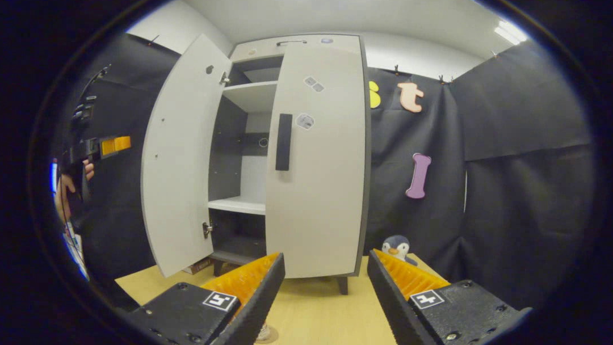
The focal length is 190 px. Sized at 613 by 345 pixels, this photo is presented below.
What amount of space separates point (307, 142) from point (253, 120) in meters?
0.476

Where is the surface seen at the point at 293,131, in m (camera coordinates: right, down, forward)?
(-0.035, -0.125, 0.474)

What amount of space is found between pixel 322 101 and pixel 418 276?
1.648ft

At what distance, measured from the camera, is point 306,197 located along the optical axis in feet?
1.536

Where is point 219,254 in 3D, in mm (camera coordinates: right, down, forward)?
(-340, 345, 568)

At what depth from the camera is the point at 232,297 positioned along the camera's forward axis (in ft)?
0.219

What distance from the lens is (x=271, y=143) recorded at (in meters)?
0.466

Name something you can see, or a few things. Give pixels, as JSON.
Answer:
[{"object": "tabletop", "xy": [320, 325]}]

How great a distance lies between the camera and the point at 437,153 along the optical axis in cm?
90.4

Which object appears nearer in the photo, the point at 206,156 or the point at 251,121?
the point at 206,156

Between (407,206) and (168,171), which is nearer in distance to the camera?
(168,171)

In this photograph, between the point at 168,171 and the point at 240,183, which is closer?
the point at 168,171

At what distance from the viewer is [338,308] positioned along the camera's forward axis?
0.423 m

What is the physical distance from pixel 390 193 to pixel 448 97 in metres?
0.901

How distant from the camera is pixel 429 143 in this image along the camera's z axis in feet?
2.993

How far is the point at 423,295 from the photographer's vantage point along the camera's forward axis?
0.187ft

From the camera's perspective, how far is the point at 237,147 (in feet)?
2.524

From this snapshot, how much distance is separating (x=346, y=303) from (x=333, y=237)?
0.307m
